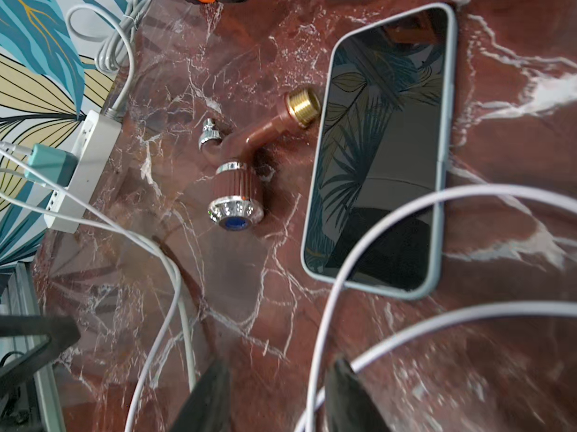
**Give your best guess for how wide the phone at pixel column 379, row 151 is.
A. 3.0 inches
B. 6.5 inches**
A

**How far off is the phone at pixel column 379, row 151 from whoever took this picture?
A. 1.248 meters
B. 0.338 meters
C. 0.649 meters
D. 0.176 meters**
D

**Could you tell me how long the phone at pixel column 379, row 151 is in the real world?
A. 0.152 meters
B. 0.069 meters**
A

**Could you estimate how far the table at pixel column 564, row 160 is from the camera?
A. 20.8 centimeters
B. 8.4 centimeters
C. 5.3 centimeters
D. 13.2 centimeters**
D

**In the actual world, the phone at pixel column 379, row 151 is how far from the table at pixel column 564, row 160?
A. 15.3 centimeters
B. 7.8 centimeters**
B

